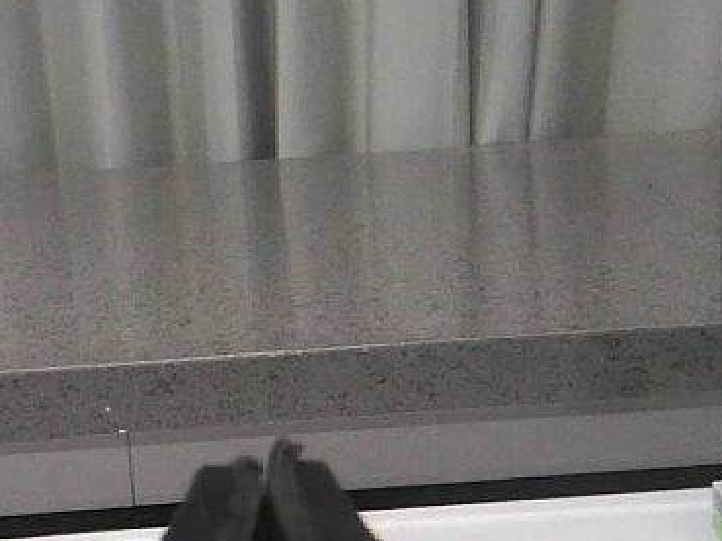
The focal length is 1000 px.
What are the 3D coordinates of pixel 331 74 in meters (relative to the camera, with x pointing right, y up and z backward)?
(-0.034, 0.222, -1.148)

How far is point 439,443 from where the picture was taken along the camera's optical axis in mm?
548

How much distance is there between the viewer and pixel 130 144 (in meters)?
1.128

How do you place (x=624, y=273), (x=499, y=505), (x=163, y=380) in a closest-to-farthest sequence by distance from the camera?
(x=163, y=380) < (x=499, y=505) < (x=624, y=273)

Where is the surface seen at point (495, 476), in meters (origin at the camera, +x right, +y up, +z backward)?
(0.073, -0.113, -0.559)

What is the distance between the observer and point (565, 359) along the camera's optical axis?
0.532 meters

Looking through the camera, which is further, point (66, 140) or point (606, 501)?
point (66, 140)

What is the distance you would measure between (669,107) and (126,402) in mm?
900

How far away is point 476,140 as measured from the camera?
3.850ft

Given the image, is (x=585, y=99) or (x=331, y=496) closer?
(x=331, y=496)

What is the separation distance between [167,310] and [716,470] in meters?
0.321

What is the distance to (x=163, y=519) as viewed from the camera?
1.780 ft

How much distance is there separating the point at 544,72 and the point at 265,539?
1.097 metres

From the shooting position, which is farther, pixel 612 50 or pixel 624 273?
pixel 612 50

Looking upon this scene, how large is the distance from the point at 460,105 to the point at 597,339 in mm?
658

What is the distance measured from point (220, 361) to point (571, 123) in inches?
31.18

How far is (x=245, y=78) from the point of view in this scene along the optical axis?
112.0 centimetres

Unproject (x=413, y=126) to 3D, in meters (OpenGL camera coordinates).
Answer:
(0.058, 0.163, -1.150)

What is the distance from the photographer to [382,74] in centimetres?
113.6

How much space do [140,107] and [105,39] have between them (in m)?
0.085

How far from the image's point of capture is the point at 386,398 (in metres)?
0.527

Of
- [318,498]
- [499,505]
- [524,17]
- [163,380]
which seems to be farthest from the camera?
[524,17]

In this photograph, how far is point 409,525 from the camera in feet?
1.751
